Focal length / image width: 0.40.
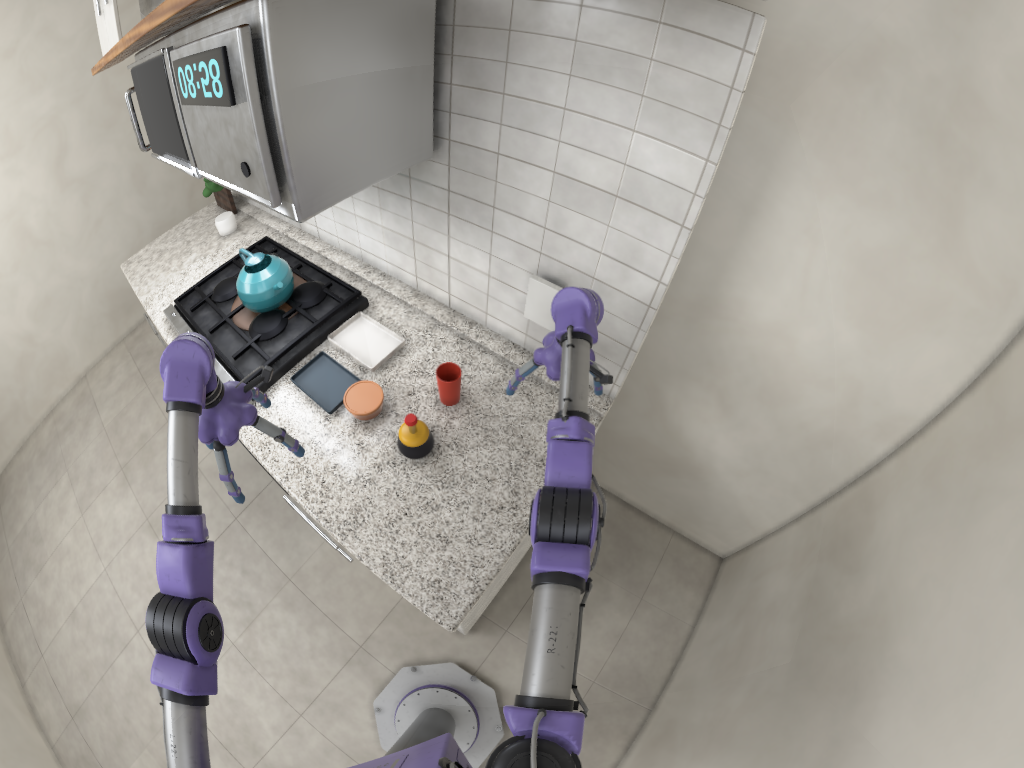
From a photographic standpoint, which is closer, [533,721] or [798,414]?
[533,721]

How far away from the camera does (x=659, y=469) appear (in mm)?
1639

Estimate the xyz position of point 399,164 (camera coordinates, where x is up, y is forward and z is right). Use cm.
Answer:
(50.8, 83.6, -26.0)

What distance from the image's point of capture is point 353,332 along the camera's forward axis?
127.3 centimetres

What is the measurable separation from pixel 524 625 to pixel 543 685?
1338 millimetres

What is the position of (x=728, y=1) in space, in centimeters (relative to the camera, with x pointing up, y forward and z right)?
(77.9, 49.2, 44.1)

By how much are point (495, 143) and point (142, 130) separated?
2.871 meters

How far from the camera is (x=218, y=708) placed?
1092 millimetres

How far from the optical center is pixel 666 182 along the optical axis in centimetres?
69.0

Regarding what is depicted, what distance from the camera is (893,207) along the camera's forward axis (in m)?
0.559

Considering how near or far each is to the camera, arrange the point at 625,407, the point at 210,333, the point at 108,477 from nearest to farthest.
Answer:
the point at 210,333
the point at 625,407
the point at 108,477

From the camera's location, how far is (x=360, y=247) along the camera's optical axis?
1434 mm

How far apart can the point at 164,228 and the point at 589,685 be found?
3.970 meters

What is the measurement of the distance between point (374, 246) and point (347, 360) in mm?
459

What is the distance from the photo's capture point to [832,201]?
654 mm

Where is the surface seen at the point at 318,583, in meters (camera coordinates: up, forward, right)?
(-0.899, 1.563, -0.872)

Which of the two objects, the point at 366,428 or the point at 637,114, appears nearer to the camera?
the point at 637,114

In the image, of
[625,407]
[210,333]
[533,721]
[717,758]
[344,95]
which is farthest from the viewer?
[625,407]

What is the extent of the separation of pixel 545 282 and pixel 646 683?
1705 mm

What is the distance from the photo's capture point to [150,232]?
2.104m

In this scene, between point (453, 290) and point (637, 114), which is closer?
point (637, 114)

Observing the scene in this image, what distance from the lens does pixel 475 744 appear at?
46.78 inches

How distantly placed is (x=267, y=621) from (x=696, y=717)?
5.918ft
